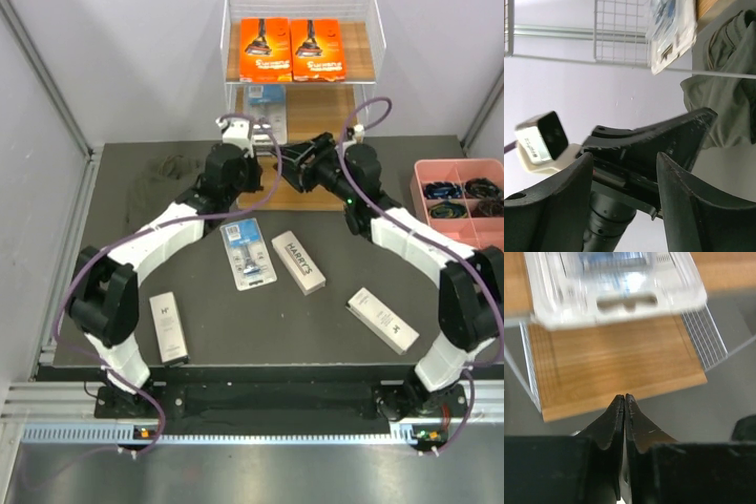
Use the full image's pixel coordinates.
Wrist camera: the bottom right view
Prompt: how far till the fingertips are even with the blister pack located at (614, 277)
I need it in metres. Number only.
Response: 0.041

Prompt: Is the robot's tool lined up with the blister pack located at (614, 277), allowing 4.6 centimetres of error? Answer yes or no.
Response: no

